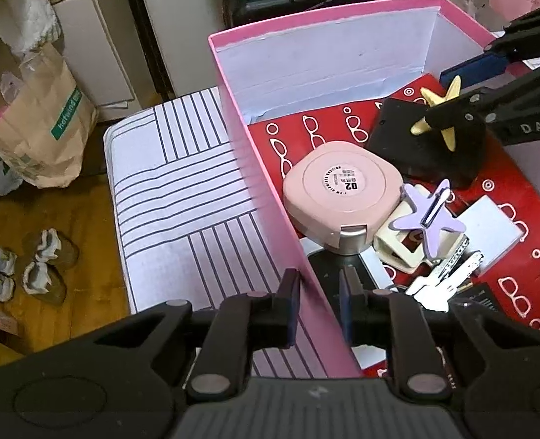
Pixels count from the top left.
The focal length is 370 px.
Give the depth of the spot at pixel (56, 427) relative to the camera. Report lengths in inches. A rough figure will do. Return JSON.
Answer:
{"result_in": 2}
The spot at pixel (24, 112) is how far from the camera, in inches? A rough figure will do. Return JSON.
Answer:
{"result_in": 31}
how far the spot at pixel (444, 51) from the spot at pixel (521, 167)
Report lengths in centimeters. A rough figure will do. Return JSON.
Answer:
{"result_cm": 13}
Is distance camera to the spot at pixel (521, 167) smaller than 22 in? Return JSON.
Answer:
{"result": true}
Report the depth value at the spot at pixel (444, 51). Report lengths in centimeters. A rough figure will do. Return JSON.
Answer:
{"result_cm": 29}
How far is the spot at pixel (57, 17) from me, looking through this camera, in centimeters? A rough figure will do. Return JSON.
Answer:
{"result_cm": 87}
